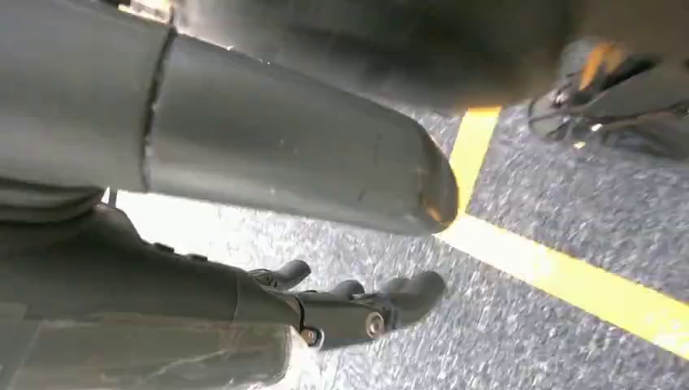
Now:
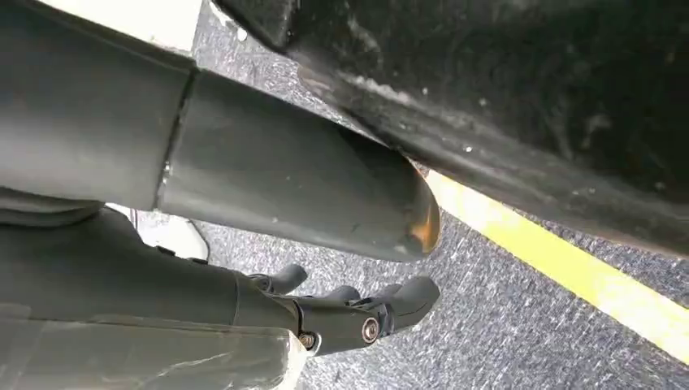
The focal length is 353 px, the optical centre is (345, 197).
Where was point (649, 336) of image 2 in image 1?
out of view
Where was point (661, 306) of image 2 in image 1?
out of view
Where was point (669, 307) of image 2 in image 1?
out of view
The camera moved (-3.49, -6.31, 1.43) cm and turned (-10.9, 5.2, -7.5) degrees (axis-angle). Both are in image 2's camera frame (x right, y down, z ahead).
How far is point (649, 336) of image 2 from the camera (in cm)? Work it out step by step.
In image 1: out of view, so can't triangulate
Depth ≈ 43.4 cm
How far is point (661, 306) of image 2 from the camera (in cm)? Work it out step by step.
In image 1: out of view, so can't triangulate
Depth ≈ 42.7 cm
